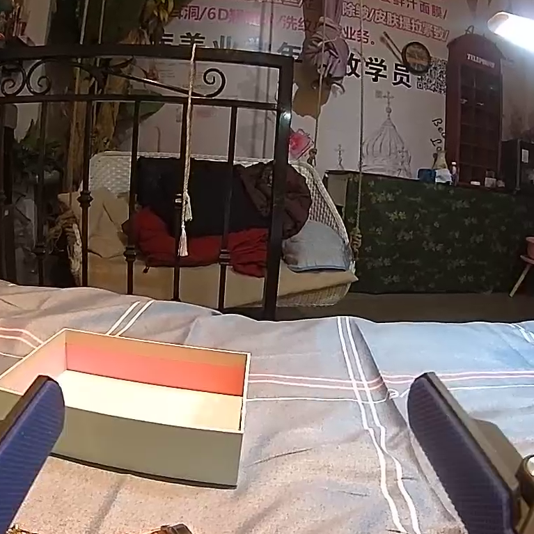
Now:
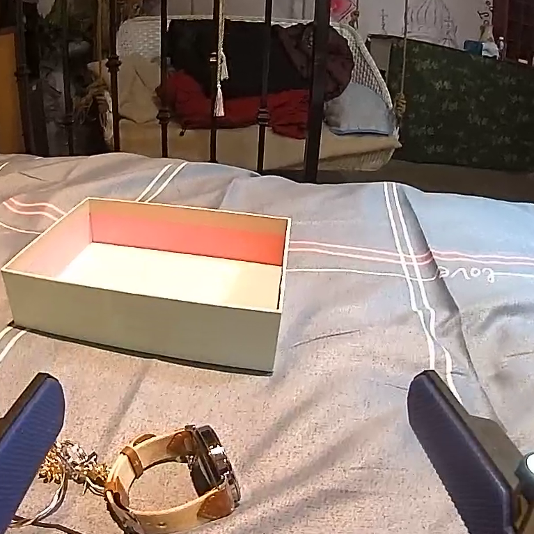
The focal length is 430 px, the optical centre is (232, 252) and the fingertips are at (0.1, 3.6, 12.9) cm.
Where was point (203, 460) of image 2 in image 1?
out of view
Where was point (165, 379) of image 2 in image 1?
[139, 491]
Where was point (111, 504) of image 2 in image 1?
out of view
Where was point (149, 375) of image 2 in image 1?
[124, 487]
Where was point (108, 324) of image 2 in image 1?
[85, 442]
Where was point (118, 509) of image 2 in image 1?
out of view
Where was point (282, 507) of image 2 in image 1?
out of view
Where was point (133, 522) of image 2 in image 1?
out of view
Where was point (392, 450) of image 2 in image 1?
out of view
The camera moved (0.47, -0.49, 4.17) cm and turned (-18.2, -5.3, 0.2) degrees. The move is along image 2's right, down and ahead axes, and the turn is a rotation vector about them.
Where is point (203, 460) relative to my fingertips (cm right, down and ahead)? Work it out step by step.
Match in image 1: out of view, so can't triangulate
Depth ≈ 17.9 cm
Right of the camera ≈ -1.3 cm
Down from the camera ≈ 9.5 cm
Offset = (right, down, depth) − fingertips = (-1.3, 9.5, 17.9) − (0.1, 3.6, 12.9) = (-1.4, 5.9, 5.0) cm
If I closed now, would that point be between the fingertips? no
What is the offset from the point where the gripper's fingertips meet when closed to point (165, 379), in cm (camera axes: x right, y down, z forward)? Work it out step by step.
Match in image 1: (139, 491)
Lens distortion: too large to triangulate
Depth ≈ 25.9 cm
Right of the camera ≈ -4.2 cm
Down from the camera ≈ 7.9 cm
Offset = (right, down, depth) − fingertips = (-4.2, 7.9, 25.9) − (0.1, 3.6, 12.9) = (-4.3, 4.3, 13.0) cm
If I closed now, would that point be between the fingertips? no
